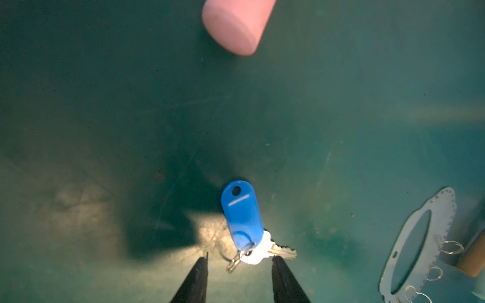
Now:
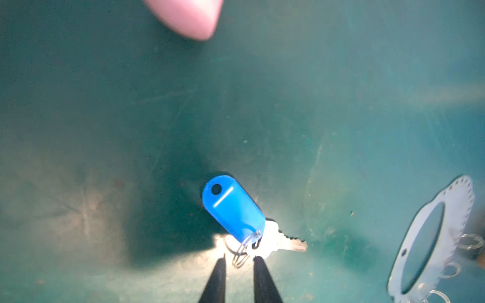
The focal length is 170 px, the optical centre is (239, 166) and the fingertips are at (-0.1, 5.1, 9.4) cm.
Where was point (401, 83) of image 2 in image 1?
[399, 101]
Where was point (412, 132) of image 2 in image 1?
[406, 145]
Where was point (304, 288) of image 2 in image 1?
[306, 284]
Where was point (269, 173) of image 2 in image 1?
[285, 173]
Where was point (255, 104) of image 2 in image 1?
[277, 112]
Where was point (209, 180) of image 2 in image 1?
[231, 182]
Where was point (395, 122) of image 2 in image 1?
[392, 135]
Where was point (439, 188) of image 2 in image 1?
[426, 197]
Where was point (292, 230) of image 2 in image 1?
[300, 228]
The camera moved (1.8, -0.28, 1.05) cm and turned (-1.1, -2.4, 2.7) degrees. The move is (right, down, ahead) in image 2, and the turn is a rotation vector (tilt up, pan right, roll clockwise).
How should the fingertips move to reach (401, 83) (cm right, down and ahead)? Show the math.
Same point in image 1: (399, 101)
Lens distortion: small
Corrected for the turn = (399, 101) rotated by (1.1, 2.4, -2.7) degrees = (411, 86)
Parallax in x = 411 − 401 = 10 px
Pixels from centre = 411 − 239 = 172 px
Depth = (focal length × move right − pixels from centre × move ahead) / parallax = (170 × 1.8 − 172 × 1.05) / 10 = (306 − 180.6) / 10 = 125.4 / 10 = 12.5 cm
Right of the camera ≈ 11.9 cm
Down from the camera ≈ -5.8 cm
From the fingertips = (right, down, depth) − fingertips = (11.9, -5.8, 12.5) − (-0.1, 5.1, 9.4) = (12.0, -10.9, 3.1) cm
If I closed now, would that point be between the fingertips? no
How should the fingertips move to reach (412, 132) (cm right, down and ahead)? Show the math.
Same point in image 1: (406, 145)
Lens distortion: small
Corrected for the turn = (406, 145) rotated by (1.1, 2.4, -2.7) degrees = (420, 132)
Parallax in x = 420 − 412 = 8 px, too small to triangulate
Estimated depth ≈ 14.2 cm
Right of the camera = (x − centre x) × depth / focal length = (412 − 239) × 14.2 / 170 = 14.5 cm
Down from the camera = (y − centre y) × depth / focal length = (132 − 166) × 14.2 / 170 = -2.8 cm
From the fingertips = (right, down, depth) − fingertips = (14.5, -2.8, 14.2) − (-0.1, 5.1, 9.4) = (14.6, -7.9, 4.8) cm
If I closed now, would that point be between the fingertips? no
